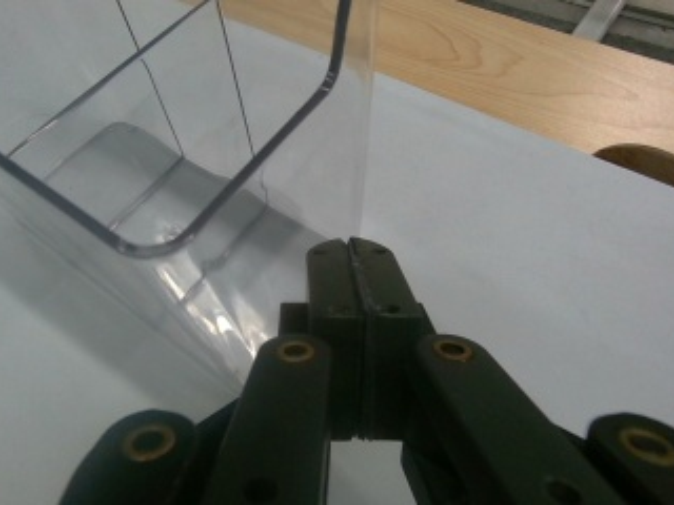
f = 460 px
The z-distance from the camera to pixel x=658, y=308 is 150 mm.
The z-distance from the camera to pixel x=85, y=167 is 181 mm.
The z-distance from the camera to pixel x=38, y=354 is 141 mm.
The z-distance from the camera to pixel x=622, y=251 is 161 mm.
The z-distance from the camera to pixel x=173, y=398 is 135 mm.
The z-distance from the camera to pixel x=7, y=293 is 152 mm.
The distance between the lens and pixel x=144, y=144 is 188 mm.
